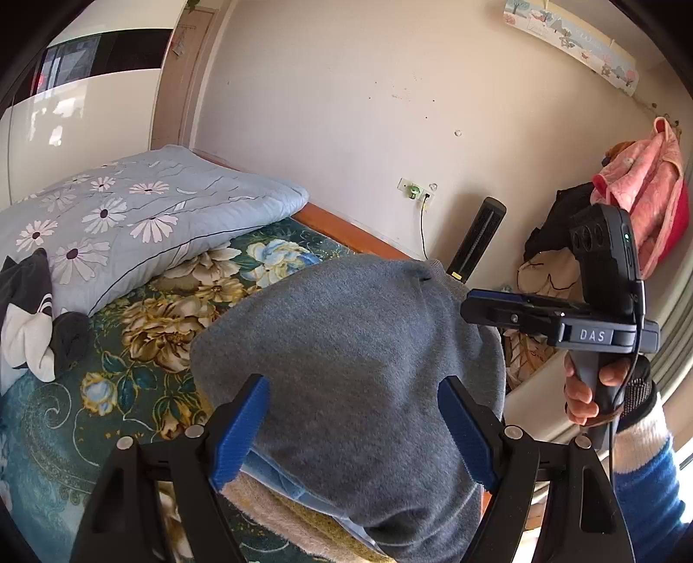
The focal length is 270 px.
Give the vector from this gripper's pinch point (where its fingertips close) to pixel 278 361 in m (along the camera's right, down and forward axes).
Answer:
(-0.037, -0.006, 0.001)

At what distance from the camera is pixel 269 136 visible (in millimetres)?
1907

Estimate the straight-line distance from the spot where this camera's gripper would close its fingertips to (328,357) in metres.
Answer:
0.01

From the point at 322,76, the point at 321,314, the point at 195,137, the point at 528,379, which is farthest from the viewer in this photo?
the point at 195,137

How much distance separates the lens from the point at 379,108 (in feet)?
4.65

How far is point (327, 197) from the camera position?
195.8 cm

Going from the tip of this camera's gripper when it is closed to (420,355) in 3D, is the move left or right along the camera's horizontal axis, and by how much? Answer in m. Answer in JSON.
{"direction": "right", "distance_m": 0.044}

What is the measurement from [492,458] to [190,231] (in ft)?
2.00

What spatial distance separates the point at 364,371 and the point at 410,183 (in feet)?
5.67

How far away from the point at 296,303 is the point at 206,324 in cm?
33.8

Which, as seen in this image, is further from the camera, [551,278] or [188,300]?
[551,278]

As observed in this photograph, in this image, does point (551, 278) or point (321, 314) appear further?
point (551, 278)

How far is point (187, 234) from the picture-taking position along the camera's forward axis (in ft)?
1.56

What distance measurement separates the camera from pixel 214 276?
0.50m

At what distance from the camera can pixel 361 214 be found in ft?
6.22

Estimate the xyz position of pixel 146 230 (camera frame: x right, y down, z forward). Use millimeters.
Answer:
(-432, -157, 424)

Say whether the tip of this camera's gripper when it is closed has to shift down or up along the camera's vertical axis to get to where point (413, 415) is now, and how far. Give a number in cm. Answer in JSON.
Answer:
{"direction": "down", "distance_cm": 2.1}

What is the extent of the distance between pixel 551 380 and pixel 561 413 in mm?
160

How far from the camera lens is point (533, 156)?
1127 mm

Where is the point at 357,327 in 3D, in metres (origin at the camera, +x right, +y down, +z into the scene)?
(0.004, 0.013, 0.157)

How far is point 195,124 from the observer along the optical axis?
86.23 inches

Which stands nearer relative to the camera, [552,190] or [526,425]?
[526,425]

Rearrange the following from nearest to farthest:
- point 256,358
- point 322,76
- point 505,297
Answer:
point 256,358 < point 505,297 < point 322,76

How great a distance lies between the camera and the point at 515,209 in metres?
1.35

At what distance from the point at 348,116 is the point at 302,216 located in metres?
1.28

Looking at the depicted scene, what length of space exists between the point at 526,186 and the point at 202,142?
321.2cm

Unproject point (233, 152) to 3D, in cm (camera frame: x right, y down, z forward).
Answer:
(-118.3, -153.4, 217.5)
